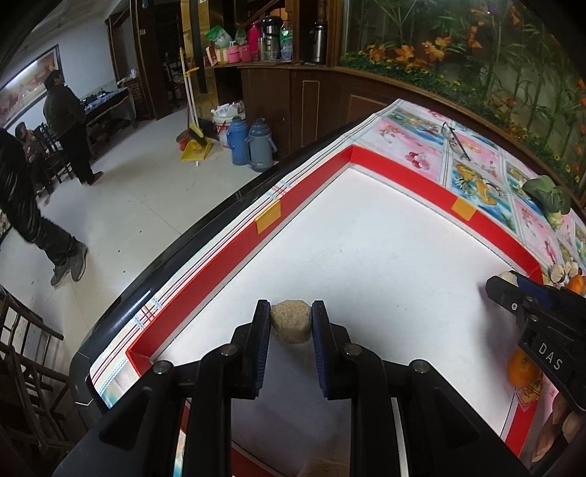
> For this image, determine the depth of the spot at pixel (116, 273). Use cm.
Its depth is about 97.2 centimetres.
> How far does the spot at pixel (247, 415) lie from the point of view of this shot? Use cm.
Maybe 9.2 centimetres.
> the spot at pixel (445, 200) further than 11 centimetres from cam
yes
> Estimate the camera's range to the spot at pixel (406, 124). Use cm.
Looks like 32.8 centimetres.
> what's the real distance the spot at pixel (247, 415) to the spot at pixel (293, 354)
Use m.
0.043 metres
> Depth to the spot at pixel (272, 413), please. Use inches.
It's roughly 3.7 inches from the lens.
